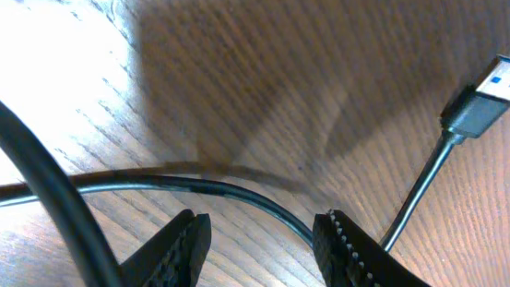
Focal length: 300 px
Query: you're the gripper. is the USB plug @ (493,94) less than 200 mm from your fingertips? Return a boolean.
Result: True
